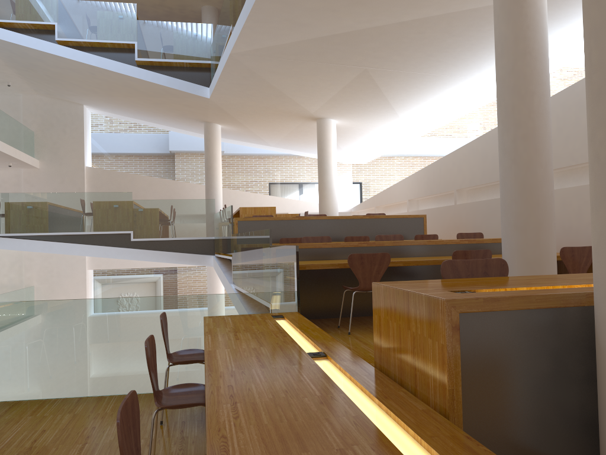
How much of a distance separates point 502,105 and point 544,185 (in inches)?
30.2

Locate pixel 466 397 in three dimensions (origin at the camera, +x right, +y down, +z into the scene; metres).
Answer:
(0.54, 0.56, 1.74)

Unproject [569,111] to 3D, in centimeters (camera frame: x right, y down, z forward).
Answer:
(325, -141, 640)

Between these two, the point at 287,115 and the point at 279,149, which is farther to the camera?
the point at 279,149

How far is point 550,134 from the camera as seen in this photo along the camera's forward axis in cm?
436

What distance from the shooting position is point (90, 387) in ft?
13.6

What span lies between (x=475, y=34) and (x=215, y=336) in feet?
17.1

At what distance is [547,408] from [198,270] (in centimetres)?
1390

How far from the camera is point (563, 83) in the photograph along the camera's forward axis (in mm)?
6682

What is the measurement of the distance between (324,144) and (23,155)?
7.44 metres

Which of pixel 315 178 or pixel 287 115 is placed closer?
pixel 287 115

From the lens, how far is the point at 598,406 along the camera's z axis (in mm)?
1835

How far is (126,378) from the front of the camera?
4167 mm

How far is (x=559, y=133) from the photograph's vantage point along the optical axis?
6.59 meters

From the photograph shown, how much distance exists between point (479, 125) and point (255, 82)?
12.6 feet

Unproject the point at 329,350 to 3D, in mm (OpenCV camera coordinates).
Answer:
(139, 649, 2774)

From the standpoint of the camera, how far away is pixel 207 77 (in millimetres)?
10958

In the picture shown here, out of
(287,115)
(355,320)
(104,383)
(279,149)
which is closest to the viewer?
(104,383)

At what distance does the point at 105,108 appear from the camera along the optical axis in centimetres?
1424

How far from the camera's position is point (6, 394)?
407 centimetres

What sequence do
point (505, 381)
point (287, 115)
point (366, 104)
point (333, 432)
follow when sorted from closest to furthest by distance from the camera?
1. point (333, 432)
2. point (505, 381)
3. point (366, 104)
4. point (287, 115)

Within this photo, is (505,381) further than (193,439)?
No

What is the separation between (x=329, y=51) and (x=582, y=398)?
248 inches
